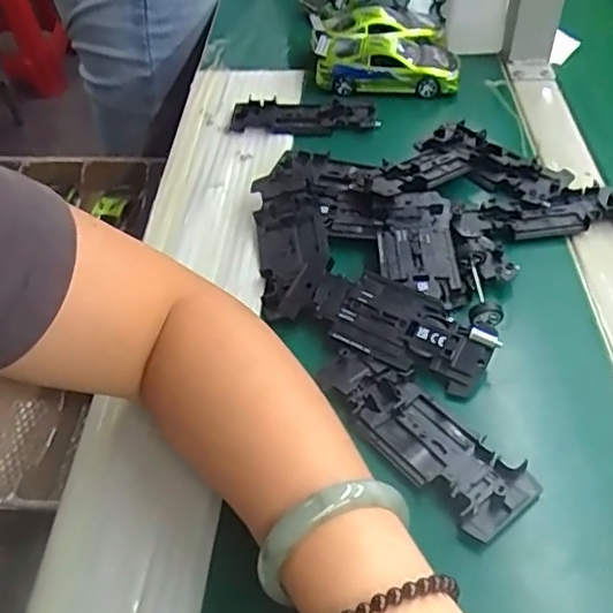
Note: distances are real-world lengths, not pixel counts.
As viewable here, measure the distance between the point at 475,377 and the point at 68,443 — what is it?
0.37 m

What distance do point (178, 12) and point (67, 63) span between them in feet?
5.62

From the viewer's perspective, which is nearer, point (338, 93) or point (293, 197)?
point (293, 197)

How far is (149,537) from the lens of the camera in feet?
1.02

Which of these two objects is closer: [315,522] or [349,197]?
[315,522]

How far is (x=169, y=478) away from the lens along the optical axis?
324 millimetres

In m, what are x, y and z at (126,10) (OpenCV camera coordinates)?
(-0.208, -0.341, 0.739)

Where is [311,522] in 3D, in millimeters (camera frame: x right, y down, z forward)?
(2, 80, 237)

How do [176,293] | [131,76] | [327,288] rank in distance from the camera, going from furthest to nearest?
[131,76] > [327,288] > [176,293]

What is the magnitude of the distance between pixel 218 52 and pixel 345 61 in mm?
164

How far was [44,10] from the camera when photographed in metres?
2.17

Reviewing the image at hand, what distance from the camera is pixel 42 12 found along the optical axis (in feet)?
7.06

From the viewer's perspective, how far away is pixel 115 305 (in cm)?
30.6

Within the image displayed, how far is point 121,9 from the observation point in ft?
2.43

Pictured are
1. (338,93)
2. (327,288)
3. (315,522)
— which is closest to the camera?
(315,522)

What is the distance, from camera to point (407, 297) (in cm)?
37.8

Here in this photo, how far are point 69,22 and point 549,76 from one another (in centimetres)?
57.4

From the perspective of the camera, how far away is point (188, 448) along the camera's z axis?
308mm

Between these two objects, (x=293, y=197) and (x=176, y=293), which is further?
(x=293, y=197)

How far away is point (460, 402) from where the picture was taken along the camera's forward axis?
35.4cm

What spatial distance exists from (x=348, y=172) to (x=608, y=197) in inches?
7.35

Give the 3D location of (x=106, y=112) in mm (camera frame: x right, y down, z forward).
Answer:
(-269, -261, 862)

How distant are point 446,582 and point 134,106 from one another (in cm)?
75.1
